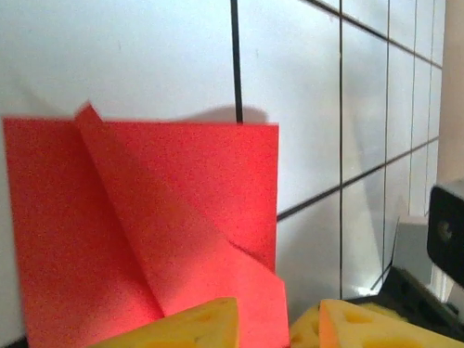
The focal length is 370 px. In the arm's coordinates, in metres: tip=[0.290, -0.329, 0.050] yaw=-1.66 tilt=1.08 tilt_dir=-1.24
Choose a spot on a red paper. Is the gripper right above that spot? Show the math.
Red paper: at (163, 178)
Where the gripper would land: (179, 290)
Gap right in the image ≈ -0.003 m
Gap up in the image ≈ 0.034 m
Image right, in the arm's axes = (cos(yaw), sin(yaw)) = (cos(-1.66), sin(-1.66)) = (-0.089, -0.996)
Image up, in the arm's axes = (-sin(yaw), cos(yaw)) = (0.996, -0.089)
Move = gap right * image right + gap up * image up = -0.003 * (-0.089, -0.996) + 0.034 * (0.996, -0.089) = (0.034, 0.000) m
Goal = tip + move = (0.290, -0.329) + (0.034, 0.000) = (0.324, -0.329) m
Length of the move = sqrt(0.034^2 + 0.000^2) = 0.034 m
Lined up (within 0.02 m)? 0.034 >= 0.02, so no
